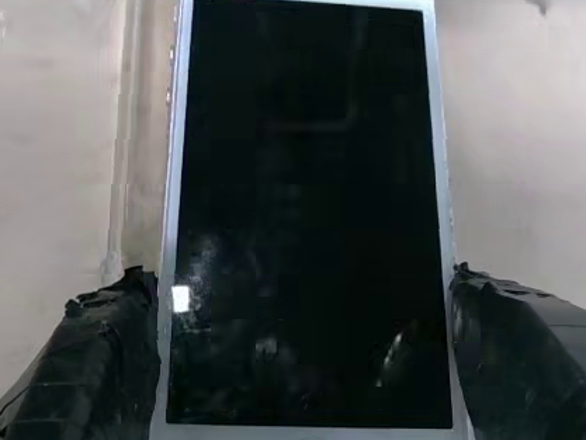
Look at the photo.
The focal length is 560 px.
I'd like to know the distance between the surface at (97, 24) and the white smartphone at pixel (308, 217). I need it in mm. Answer: 68
For the surface at (97, 24) and the surface at (391, 349), how much farther from the camera is the first (mm)? Answer: 26
Is the separation between the white smartphone at pixel (308, 217) and the camera under 200 millimeters? Answer: Yes.
